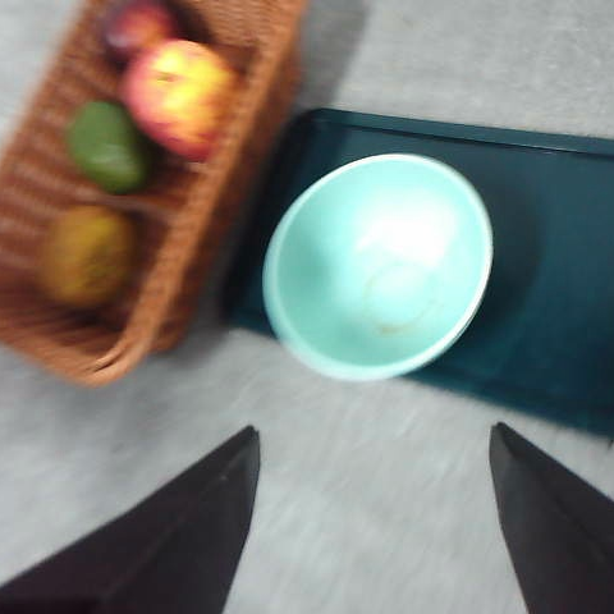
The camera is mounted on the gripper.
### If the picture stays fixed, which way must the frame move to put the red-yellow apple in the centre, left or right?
left

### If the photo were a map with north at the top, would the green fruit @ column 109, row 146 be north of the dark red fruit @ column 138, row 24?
no

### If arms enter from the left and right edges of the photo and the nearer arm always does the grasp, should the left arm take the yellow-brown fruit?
yes

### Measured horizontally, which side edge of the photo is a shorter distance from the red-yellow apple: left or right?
left

